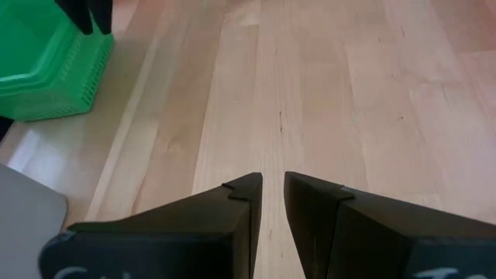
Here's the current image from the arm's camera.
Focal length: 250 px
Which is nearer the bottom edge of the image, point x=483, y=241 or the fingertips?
point x=483, y=241

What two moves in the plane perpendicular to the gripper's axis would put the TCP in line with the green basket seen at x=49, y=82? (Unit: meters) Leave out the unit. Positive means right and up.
[-0.205, 0.028]

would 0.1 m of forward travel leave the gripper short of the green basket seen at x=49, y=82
yes

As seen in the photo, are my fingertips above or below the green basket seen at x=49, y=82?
below

